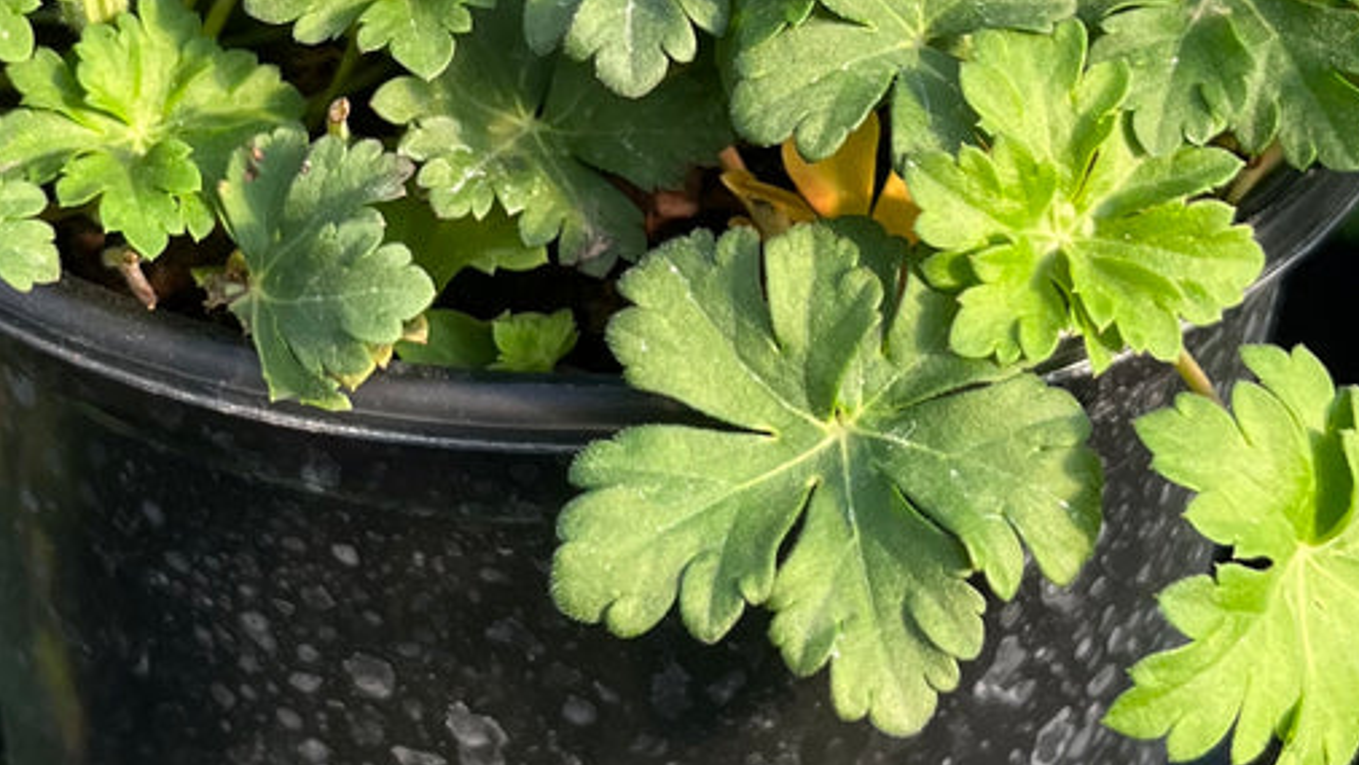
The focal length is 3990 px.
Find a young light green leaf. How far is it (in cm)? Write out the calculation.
Location: (820, 471)
Edges: (616, 355), (1072, 570)
Size in pixels = √((1072 − 616)² + (570 − 355)²) = 504 px
Real size ≈ 5.0 cm
Depth = focal length × real size ÷ size in pixels = 3990 × 5.0 ÷ 504 = 39.6 cm
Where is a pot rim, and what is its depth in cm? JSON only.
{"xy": [476, 403], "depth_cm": 40.8}
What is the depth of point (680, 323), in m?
0.400
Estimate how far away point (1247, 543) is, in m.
0.399
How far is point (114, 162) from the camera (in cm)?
42.3
